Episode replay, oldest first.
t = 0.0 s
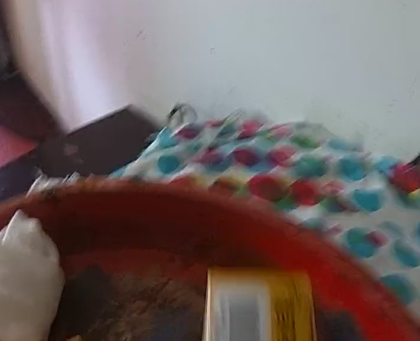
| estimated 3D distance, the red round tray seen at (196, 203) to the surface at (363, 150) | 175 mm |
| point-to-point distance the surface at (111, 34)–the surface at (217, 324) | 656 mm |
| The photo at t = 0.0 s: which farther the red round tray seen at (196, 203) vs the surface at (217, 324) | the red round tray seen at (196, 203) |
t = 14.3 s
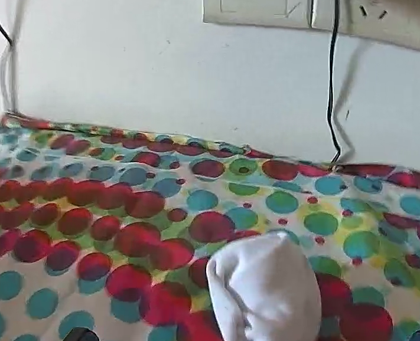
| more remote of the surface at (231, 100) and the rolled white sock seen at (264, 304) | the surface at (231, 100) |
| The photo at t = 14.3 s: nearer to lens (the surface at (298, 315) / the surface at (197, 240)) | the surface at (298, 315) |
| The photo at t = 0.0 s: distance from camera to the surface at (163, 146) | 391 mm |
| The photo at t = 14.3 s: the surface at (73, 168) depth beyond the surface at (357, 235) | 101 mm |
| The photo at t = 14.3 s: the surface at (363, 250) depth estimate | 216 mm |
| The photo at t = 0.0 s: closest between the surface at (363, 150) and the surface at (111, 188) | the surface at (111, 188) |
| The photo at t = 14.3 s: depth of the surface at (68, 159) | 348 mm |
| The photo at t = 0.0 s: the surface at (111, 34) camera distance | 643 mm |
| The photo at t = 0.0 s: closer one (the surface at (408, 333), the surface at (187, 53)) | the surface at (408, 333) |
